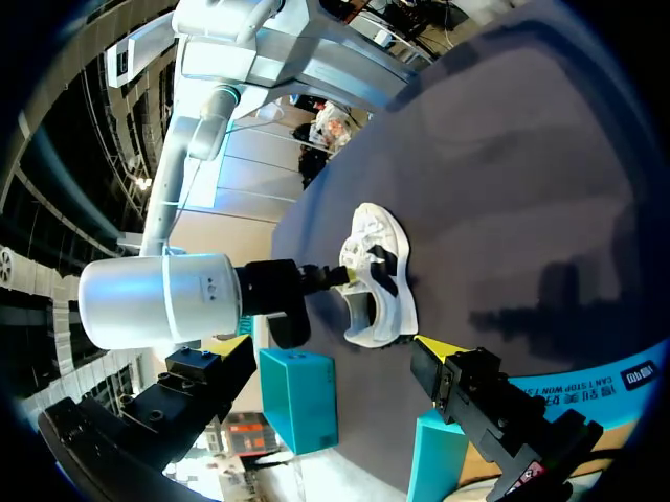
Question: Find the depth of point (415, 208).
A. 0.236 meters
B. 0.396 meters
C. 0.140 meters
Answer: B

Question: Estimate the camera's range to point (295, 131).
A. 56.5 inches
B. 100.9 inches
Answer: B

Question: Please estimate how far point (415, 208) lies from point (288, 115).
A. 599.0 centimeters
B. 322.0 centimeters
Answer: B

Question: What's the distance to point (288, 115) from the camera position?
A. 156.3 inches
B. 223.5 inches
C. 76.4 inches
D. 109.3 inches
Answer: D

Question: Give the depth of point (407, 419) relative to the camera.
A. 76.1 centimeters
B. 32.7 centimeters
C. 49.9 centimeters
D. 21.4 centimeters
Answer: B

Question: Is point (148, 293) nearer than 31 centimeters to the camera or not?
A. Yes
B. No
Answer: A

